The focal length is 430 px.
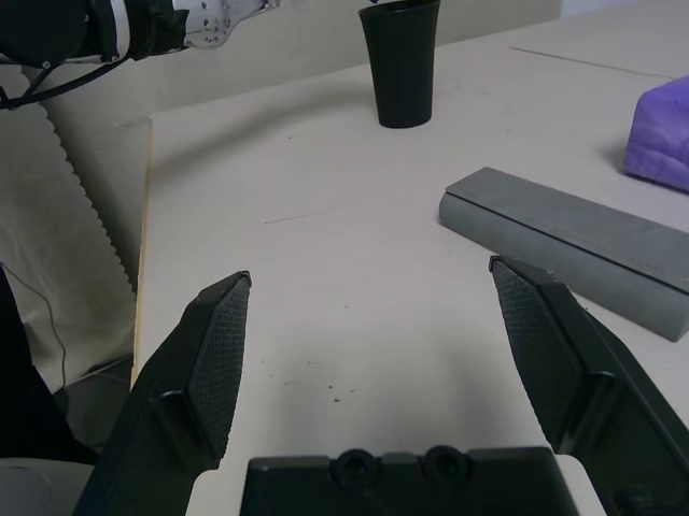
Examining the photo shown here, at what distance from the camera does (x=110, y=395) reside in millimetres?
1215

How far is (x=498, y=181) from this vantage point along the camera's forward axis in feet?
0.951

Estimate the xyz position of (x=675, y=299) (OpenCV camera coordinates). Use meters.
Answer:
(0.154, 0.019, 0.191)

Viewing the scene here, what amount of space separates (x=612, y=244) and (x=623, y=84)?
1.258 ft

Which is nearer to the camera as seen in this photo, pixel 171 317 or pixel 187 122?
pixel 171 317

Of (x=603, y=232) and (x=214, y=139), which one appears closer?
(x=603, y=232)

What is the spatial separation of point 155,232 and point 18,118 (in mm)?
770

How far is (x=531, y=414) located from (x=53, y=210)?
44.10 inches

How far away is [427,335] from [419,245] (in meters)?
0.084

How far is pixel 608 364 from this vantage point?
0.257 feet

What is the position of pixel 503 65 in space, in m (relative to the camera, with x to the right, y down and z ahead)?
(0.245, -0.287, 0.626)

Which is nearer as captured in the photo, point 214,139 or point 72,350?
point 214,139

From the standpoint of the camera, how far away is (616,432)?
0.077 meters

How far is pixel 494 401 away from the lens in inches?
7.46

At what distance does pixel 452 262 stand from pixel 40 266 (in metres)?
1.118

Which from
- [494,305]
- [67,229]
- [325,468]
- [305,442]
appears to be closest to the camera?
[325,468]

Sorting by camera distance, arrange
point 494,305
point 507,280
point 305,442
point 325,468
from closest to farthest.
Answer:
point 325,468 → point 507,280 → point 305,442 → point 494,305

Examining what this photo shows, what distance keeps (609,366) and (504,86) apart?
0.552 meters

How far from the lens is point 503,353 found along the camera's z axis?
0.210 metres

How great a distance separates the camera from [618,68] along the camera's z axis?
54.3 cm

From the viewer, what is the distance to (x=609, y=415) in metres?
0.079

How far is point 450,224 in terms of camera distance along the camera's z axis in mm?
297

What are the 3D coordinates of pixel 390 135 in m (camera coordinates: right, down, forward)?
(0.056, -0.133, 0.462)
